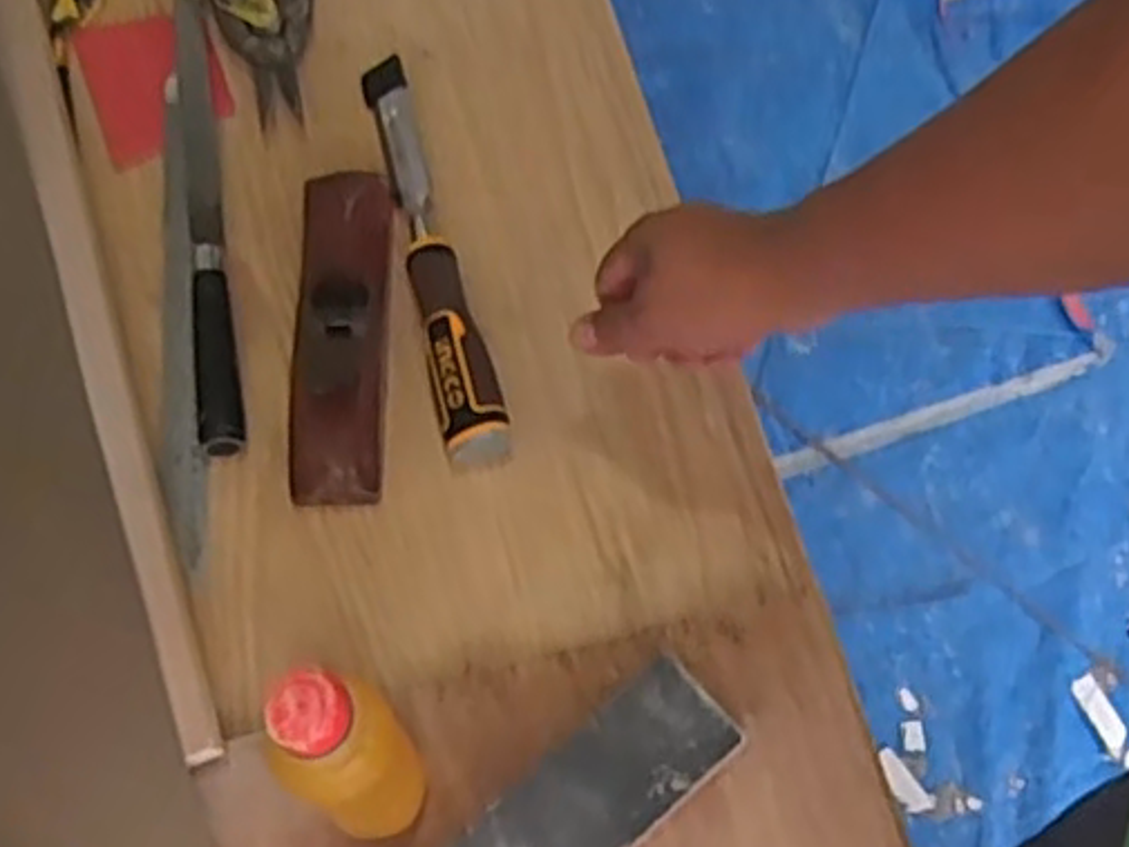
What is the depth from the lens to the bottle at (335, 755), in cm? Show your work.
Edge pixels: (351, 678), (351, 837)
Real span across the line of sight ≈ 6.7 cm
Span in pixels = 837 - 678 = 159 px
Focal length ≈ 1260 px
Depth = focal length · real span / span in pixels = 1260 · 6.7 / 159 = 53.1 cm
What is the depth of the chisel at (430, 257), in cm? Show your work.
Edge pixels: (383, 61), (484, 464)
Real span across the line of sight ≈ 24.2 cm
Span in pixels = √((484 - 383)² + (464 - 61)²) = 415 px
Depth = focal length · real span / span in pixels = 1260 · 24.2 / 415 = 73.5 cm
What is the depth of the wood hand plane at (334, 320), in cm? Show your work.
Edge pixels: (347, 170), (332, 509)
Real span across the line of sight ≈ 18.8 cm
Span in pixels = √((347 - 332)² + (509 - 170)²) = 339 px
Depth = focal length · real span / span in pixels = 1260 · 18.8 / 339 = 69.9 cm
